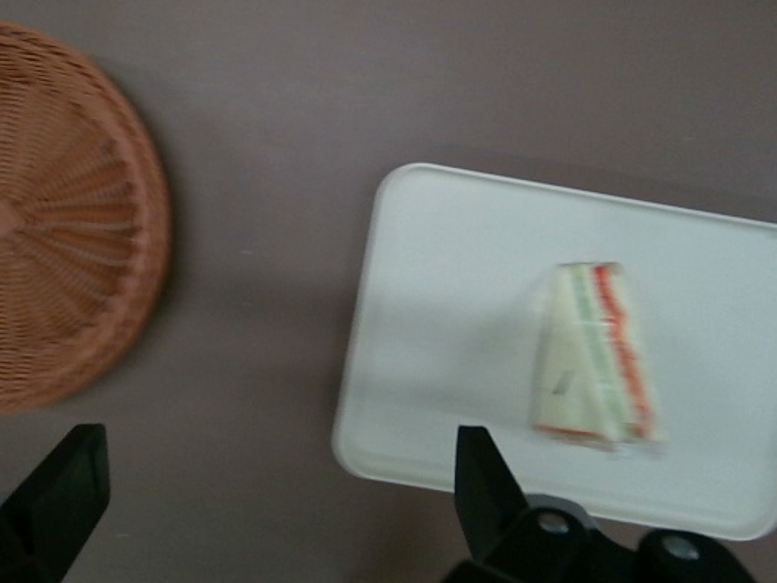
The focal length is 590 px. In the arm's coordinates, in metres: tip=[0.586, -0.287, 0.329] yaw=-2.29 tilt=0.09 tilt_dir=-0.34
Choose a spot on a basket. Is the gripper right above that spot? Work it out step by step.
Basket: pixel (6, 205)
Where the gripper would land: (328, 275)
Offset right in the picture ≈ -0.257 m
Offset up in the picture ≈ 0.062 m
Picture right, in the arm's axes = (cos(yaw), sin(yaw)) = (cos(-2.29), sin(-2.29)) = (-0.659, -0.752)
Picture up, in the arm's axes = (-sin(yaw), cos(yaw)) = (0.752, -0.659)
Move = offset right × picture right + offset up × picture up = -0.257 × (-0.659, -0.752) + 0.062 × (0.752, -0.659) = (0.216, 0.152) m
New position = tip + move = (0.586, -0.287) + (0.216, 0.152) = (0.802, -0.135) m
Length of the move = √(0.216² + 0.152²) = 0.264 m
Lined up (within 0.02 m)? 0.264 ≥ 0.02, so no
